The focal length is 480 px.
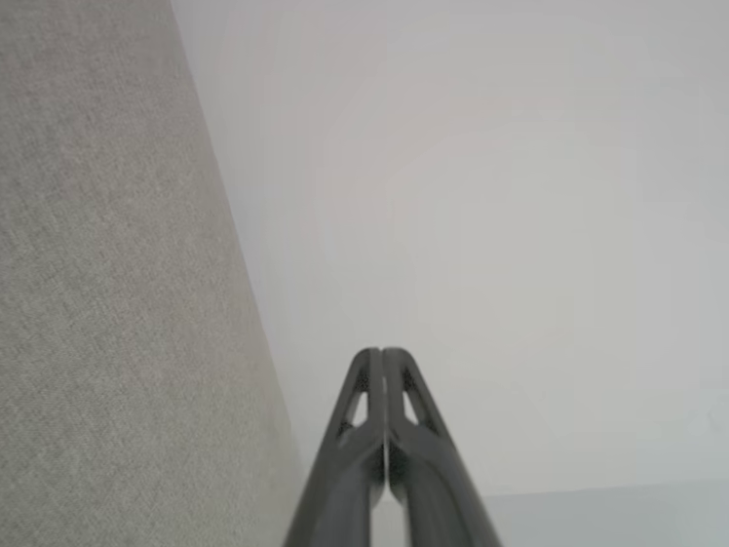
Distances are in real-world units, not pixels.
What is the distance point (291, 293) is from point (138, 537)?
1.499 ft

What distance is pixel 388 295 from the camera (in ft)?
2.169

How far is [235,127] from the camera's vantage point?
57.2 cm

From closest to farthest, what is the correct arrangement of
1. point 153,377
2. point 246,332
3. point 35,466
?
point 35,466 < point 153,377 < point 246,332

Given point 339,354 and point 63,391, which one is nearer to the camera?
point 63,391

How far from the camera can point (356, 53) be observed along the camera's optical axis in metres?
0.518

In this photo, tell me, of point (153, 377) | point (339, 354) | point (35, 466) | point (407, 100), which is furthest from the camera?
point (339, 354)

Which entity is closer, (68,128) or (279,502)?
(68,128)

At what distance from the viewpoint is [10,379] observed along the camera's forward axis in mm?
176

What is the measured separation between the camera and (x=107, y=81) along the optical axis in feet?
0.850

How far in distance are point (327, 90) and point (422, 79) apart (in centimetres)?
10.4

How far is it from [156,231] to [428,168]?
1.194 ft

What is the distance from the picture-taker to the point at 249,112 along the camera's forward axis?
0.563 metres

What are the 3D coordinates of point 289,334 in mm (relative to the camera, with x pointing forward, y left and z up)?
(713, 110, -89)

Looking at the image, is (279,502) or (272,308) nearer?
(279,502)

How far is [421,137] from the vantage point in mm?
558

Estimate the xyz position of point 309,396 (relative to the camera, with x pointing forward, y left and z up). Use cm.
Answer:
(75.0, 8.6, -19.0)

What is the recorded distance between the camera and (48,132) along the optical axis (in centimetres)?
21.2

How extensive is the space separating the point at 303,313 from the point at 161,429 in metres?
0.432

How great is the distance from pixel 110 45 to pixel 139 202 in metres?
0.085

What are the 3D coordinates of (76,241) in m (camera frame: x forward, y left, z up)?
(0.218, 0.127, 0.014)

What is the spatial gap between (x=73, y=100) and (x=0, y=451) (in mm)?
155

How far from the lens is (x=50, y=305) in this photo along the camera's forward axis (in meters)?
0.198
